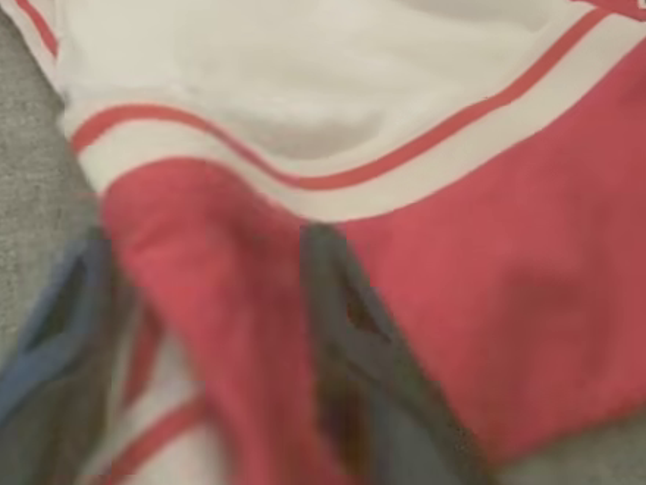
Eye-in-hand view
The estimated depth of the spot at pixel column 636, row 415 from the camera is 15.2 cm.
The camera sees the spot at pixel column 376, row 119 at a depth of 16.6 cm.
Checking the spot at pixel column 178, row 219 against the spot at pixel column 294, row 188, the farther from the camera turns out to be the spot at pixel column 294, row 188.
